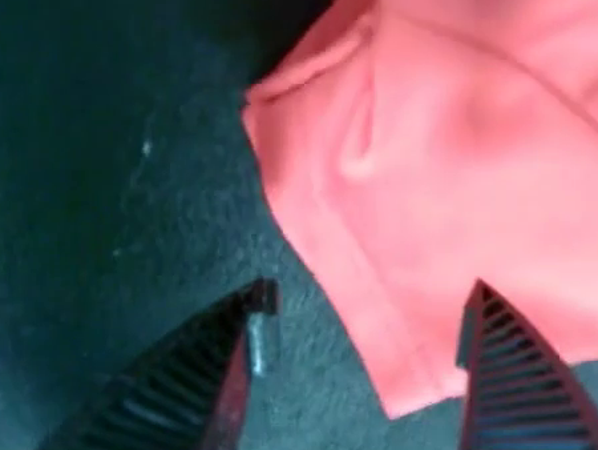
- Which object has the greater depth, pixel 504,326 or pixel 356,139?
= pixel 356,139
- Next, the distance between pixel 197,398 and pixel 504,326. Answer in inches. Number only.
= 2.2
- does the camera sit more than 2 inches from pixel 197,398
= Yes
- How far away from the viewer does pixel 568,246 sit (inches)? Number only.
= 6.8
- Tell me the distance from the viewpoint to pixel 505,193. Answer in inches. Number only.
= 6.5
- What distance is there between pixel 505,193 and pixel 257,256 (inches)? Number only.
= 2.9
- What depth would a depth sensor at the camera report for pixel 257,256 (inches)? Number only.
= 7.1
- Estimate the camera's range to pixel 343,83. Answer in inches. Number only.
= 5.9
